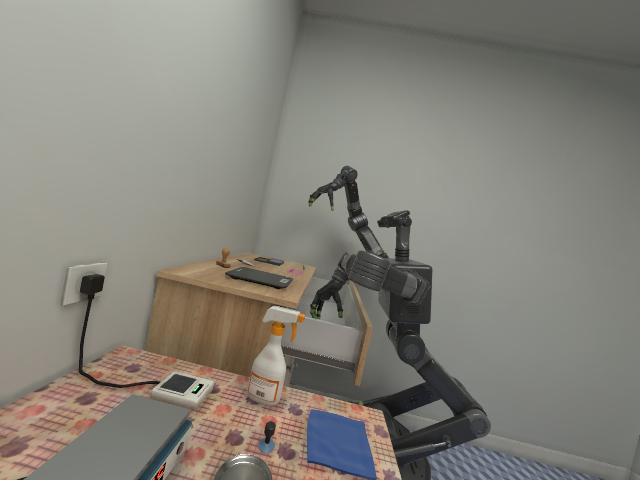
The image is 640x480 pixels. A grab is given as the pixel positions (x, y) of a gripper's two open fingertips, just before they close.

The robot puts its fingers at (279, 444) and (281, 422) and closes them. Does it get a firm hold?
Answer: No

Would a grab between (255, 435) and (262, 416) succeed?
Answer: No

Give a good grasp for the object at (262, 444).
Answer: [[257, 438], [278, 442]]

